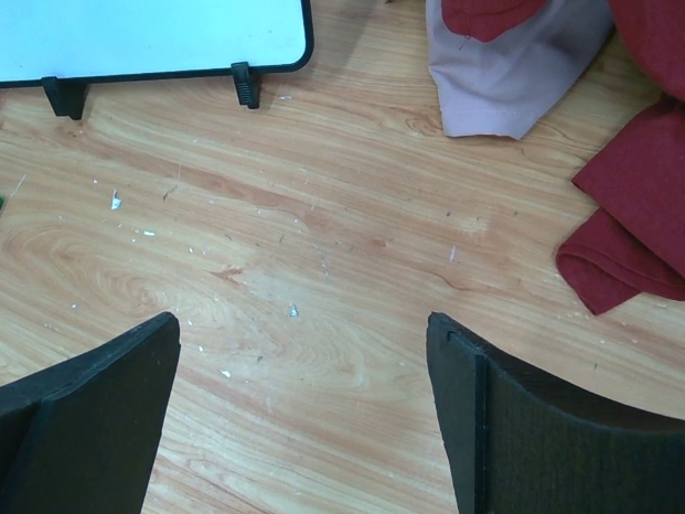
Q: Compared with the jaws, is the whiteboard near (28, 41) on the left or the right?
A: Left.
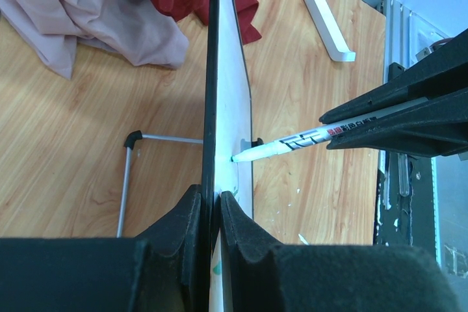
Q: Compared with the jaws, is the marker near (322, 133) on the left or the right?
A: Right.
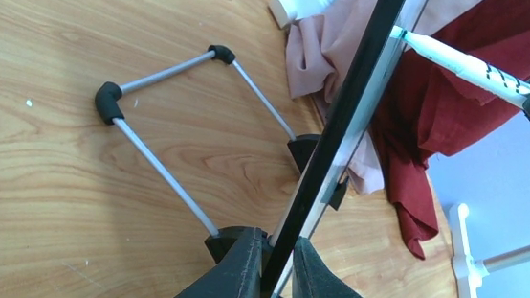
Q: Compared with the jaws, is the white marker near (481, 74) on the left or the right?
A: Right.
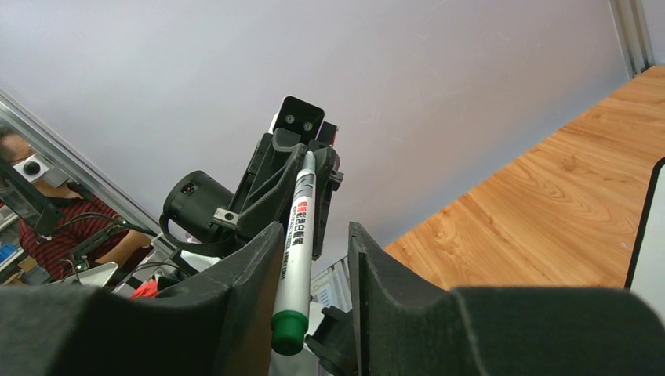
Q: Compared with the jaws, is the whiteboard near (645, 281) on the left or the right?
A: Right.
